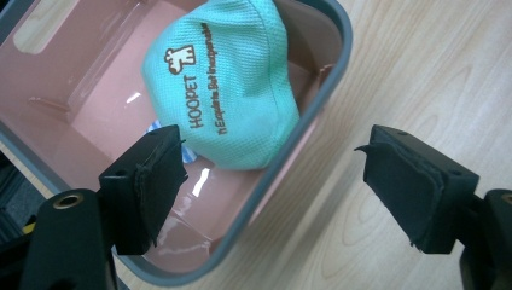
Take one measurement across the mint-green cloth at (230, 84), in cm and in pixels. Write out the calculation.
Real span ≈ 10.1 cm
Edge pixels: (152, 96), (288, 76)
Span in pixels = √((288 - 152)² + (96 - 76)²) = 137 px
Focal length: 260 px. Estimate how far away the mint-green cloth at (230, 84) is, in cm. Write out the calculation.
Depth = focal length × real span / span in pixels = 260 × 10.1 / 137 = 19.2 cm
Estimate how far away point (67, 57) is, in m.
0.27
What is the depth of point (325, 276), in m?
0.20
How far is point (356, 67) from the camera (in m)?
0.23
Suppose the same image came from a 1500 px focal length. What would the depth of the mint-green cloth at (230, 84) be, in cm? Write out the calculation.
Depth = focal length × real span / span in pixels = 1500 × 10.1 / 137 = 110.6 cm
